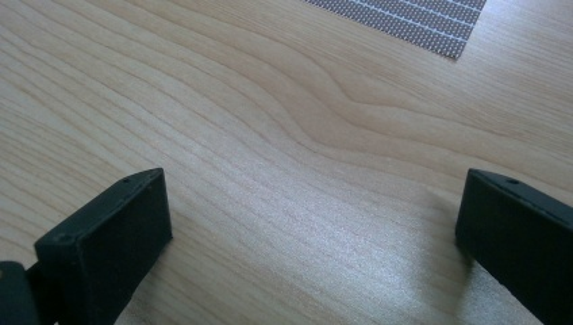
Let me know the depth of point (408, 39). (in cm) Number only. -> 13.6
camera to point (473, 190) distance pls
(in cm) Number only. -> 7.8
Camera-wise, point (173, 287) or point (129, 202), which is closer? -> point (129, 202)
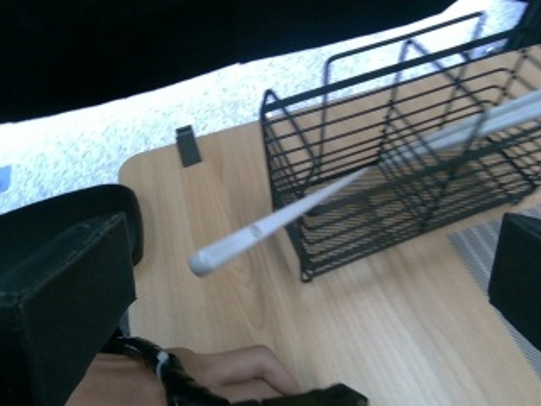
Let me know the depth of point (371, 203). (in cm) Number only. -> 33.0
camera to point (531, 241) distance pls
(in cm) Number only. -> 7.2
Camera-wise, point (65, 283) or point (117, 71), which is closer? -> point (65, 283)
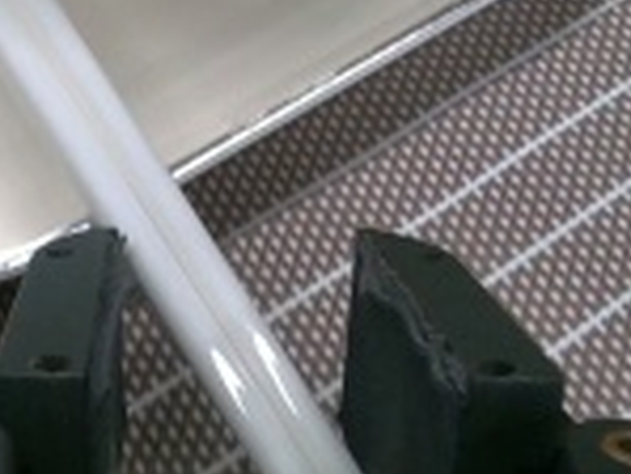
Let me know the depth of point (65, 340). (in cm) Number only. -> 7.6
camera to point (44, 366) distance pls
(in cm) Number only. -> 7.3
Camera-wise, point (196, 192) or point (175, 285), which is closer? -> point (175, 285)
